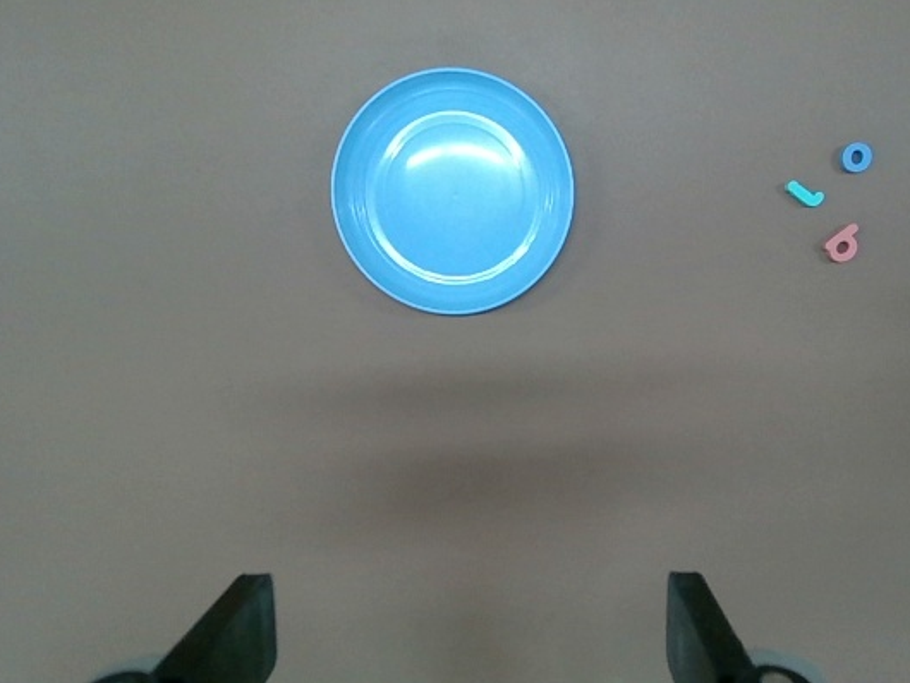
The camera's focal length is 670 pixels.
fingertips to the blue plate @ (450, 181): 44.3 cm
